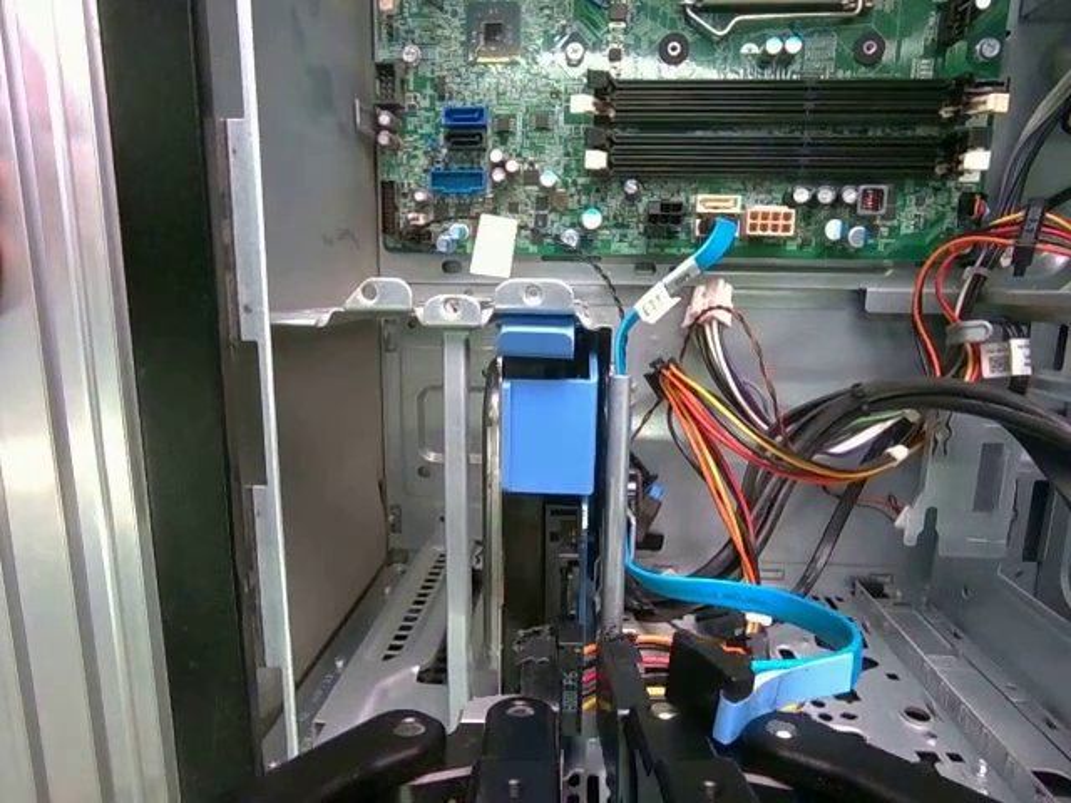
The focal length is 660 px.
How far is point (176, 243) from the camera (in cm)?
13.3
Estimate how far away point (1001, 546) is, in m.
0.246
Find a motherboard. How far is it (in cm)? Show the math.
Pixel: (608, 124)
Edge pixels: (375, 130), (989, 130)
Size in the image = 989 - 375 = 614 px
Actual size ≈ 23.6 cm
Distance = focal length × actual size / size in the image = 660 × 23.6 / 614 = 25.4 cm
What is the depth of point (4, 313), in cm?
32.6
